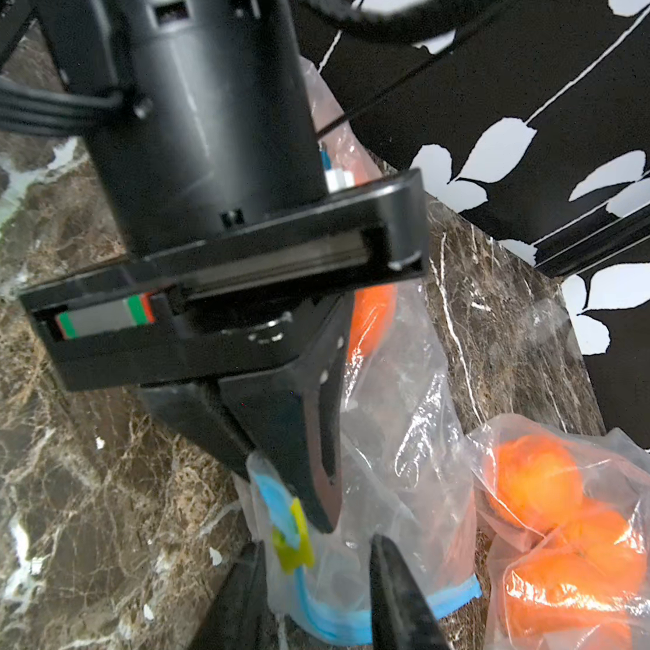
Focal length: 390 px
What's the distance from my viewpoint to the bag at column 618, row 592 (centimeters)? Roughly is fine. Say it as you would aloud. Twenty-six centimetres
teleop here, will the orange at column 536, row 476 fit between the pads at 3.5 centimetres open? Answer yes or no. No
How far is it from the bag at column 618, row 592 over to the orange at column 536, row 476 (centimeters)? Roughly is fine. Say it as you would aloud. Eight centimetres
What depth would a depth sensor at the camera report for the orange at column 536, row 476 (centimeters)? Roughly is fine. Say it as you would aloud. Twenty-nine centimetres
